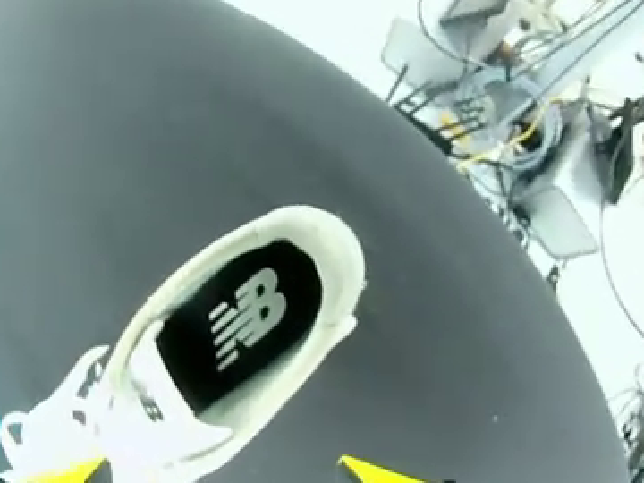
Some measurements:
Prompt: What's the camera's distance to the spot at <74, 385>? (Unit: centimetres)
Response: 21.0

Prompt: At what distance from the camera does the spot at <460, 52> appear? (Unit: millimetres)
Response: 817

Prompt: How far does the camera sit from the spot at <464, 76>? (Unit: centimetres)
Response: 86.9

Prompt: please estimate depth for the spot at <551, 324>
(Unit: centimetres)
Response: 27.4

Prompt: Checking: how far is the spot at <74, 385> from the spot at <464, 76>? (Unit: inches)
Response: 40.0

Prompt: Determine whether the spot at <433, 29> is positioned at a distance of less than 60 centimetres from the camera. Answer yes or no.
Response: No

